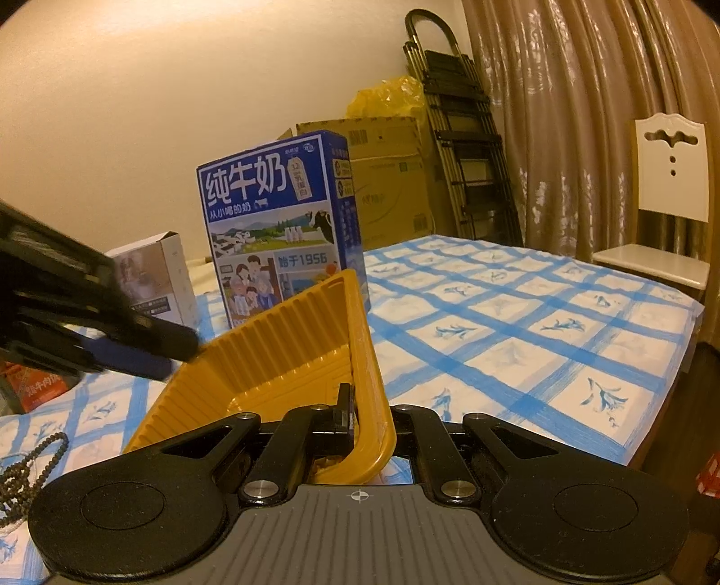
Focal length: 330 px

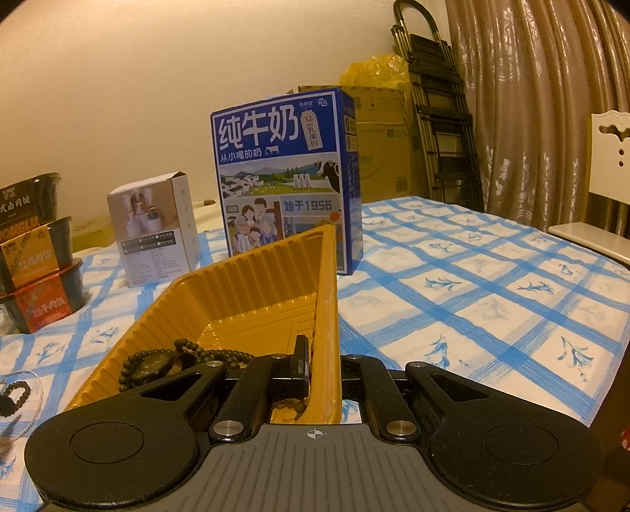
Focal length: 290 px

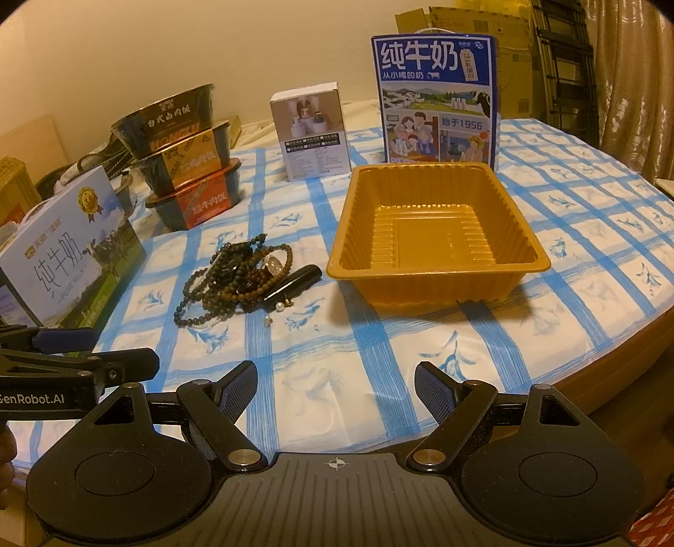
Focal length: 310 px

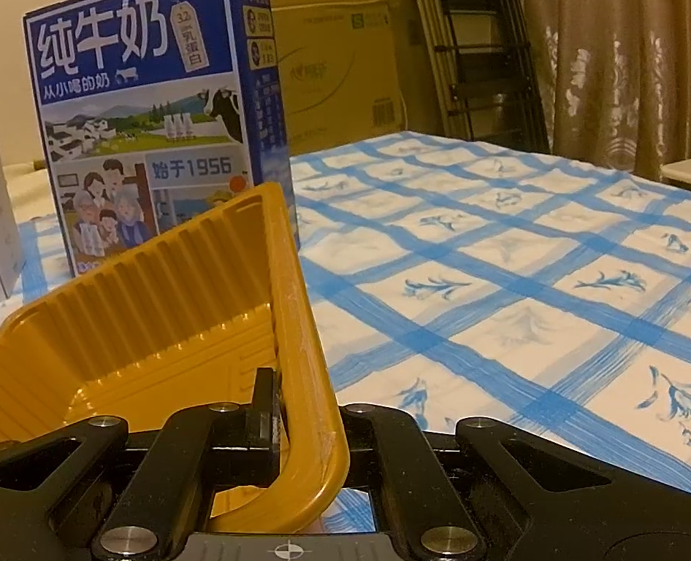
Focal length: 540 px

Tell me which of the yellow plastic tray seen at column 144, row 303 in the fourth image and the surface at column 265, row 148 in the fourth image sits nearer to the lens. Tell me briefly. The yellow plastic tray seen at column 144, row 303 in the fourth image sits closer.
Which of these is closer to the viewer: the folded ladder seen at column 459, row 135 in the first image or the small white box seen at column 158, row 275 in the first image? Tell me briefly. The small white box is nearer.
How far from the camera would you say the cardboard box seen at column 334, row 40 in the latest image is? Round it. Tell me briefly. Maybe 3 feet.
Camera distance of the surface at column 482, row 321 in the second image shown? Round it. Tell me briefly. Close to 1 foot.
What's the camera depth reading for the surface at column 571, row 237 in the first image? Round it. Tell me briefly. About 5 feet from the camera.
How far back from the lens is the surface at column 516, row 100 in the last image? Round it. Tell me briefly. Its depth is about 6 feet.
